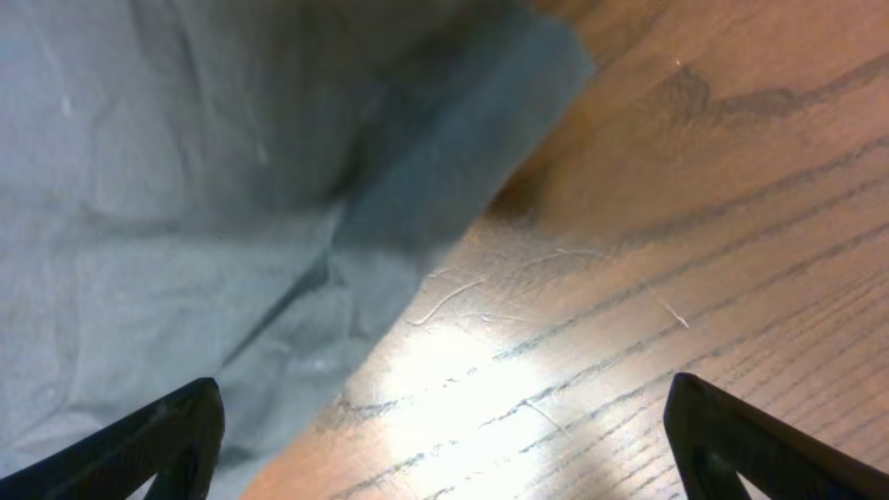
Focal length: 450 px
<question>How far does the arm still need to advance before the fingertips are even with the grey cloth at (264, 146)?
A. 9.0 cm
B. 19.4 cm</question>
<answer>A. 9.0 cm</answer>
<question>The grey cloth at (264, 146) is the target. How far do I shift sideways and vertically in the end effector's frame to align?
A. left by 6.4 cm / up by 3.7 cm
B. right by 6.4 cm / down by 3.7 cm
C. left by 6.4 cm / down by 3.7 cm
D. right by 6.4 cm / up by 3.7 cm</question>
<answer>A. left by 6.4 cm / up by 3.7 cm</answer>
